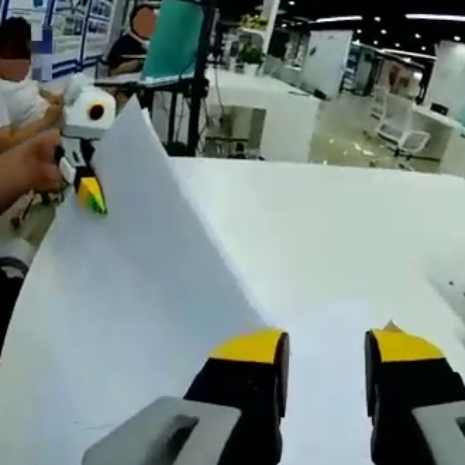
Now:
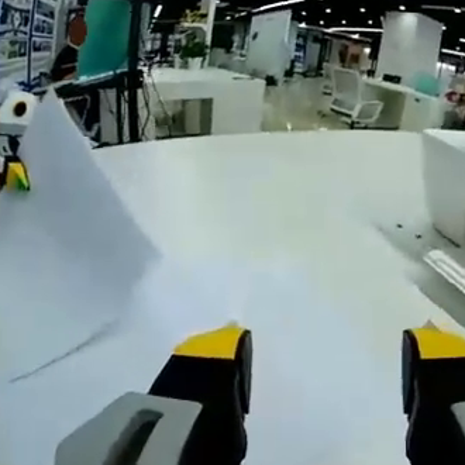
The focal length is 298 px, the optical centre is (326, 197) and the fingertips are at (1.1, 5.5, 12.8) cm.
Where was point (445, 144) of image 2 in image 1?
out of view
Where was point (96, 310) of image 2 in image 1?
[168, 348]
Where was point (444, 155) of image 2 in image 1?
out of view
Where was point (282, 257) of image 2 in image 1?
[344, 299]
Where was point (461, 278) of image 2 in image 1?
out of view
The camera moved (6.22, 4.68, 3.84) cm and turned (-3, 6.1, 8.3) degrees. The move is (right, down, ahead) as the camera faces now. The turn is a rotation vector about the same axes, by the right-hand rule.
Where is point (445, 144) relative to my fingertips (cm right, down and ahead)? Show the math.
In image 1: out of view, so can't triangulate
Depth ≈ 31.8 cm
Right of the camera ≈ 13.6 cm
Down from the camera ≈ -6.1 cm
From the fingertips = (right, down, depth) − fingertips = (13.6, -6.1, 31.8) − (1.1, 5.5, 12.8) = (12.5, -11.6, 19.0) cm
Would the fingertips close on that exact spot? no
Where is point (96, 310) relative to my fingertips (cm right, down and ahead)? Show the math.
In image 1: (168, 348)
Lens distortion: too large to triangulate
Depth ≈ 19.4 cm
Right of the camera ≈ -20.8 cm
Down from the camera ≈ 10.2 cm
From the fingertips = (right, down, depth) − fingertips = (-20.8, 10.2, 19.4) − (1.1, 5.5, 12.8) = (-21.9, 4.7, 6.6) cm
Would the fingertips close on that exact spot? no
